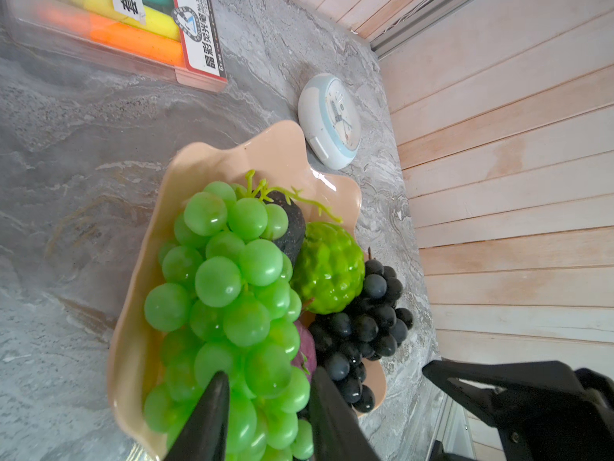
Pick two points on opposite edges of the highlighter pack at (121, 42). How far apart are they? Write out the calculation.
Physical size ~ 13.0 cm
Edge pixels: (20, 42), (218, 42)
Size in pixels = 218 - 20 = 198 px
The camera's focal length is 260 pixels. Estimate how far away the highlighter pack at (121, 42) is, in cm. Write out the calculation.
Distance from the camera = focal length * physical size / size in pixels = 260 * 13.0 / 198 = 17.1 cm
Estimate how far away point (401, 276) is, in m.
0.49
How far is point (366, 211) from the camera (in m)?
0.42
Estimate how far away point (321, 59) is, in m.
0.38
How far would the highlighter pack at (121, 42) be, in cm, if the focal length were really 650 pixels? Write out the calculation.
Distance from the camera = focal length * physical size / size in pixels = 650 * 13.0 / 198 = 42.7 cm
